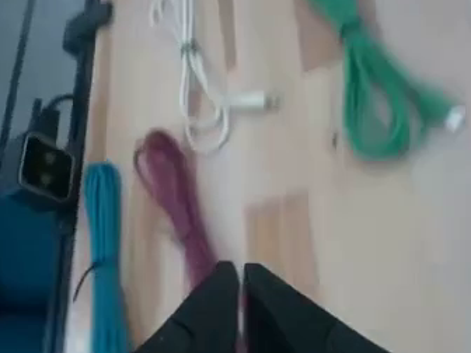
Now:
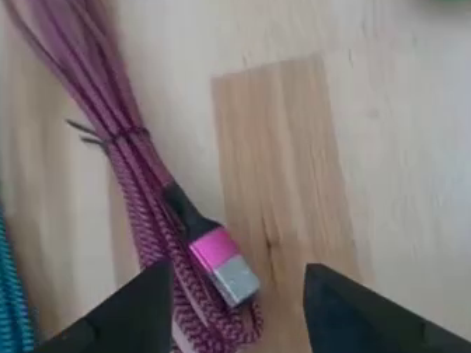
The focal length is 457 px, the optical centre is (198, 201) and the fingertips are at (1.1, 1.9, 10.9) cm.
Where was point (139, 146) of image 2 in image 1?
[199, 242]
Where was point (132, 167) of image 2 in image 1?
[196, 256]
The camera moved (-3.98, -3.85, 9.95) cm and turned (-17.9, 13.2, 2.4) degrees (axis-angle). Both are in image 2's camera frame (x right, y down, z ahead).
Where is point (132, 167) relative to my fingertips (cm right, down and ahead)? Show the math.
In image 1: (196, 256)
Lens distortion: small
Corrected for the turn = (196, 256) rotated by (17.9, -13.2, -2.4) degrees = (87, 113)
Disparity in y = 113 - 167 = -54 px
Pixels from centre = 113 - 201 = -88 px
Depth = (focal length * move down - pixels from centre * move ahead) / disparity = (457 * (-3.85) - (-88) * 9.95) / (-54) = (-1759.45 - (-875.6)) / (-54) = -883.85 / (-54) = 16.4 cm
Right of the camera = (x - centre x) * depth / focal length = (132 - 198) * 16.4 / 457 = -2.4 cm
Down from the camera = (y - centre y) * depth / focal length = (167 - 201) * 16.4 / 457 = -1.2 cm
Offset = (right, down, depth) - fingertips = (-2.4, -1.2, 16.4) - (1.1, 1.9, 10.9) = (-3.5, -3.1, 5.5) cm
Is that point where the fingertips would close? no
